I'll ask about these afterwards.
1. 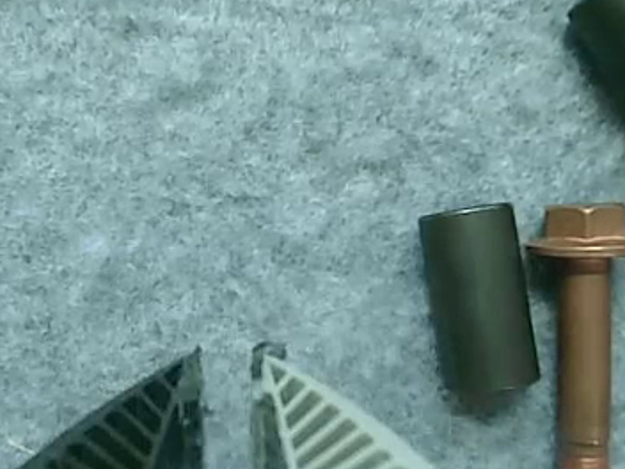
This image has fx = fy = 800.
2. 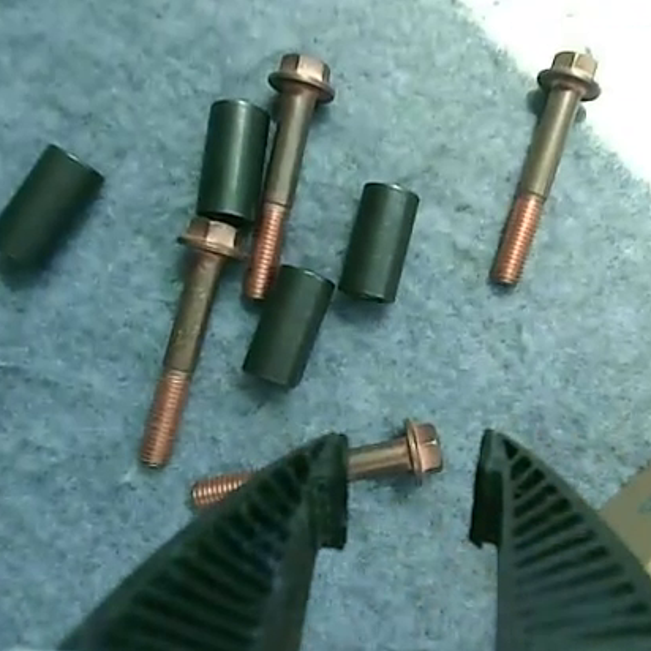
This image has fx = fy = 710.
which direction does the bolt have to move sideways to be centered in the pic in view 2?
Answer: left
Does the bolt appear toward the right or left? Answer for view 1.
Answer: right
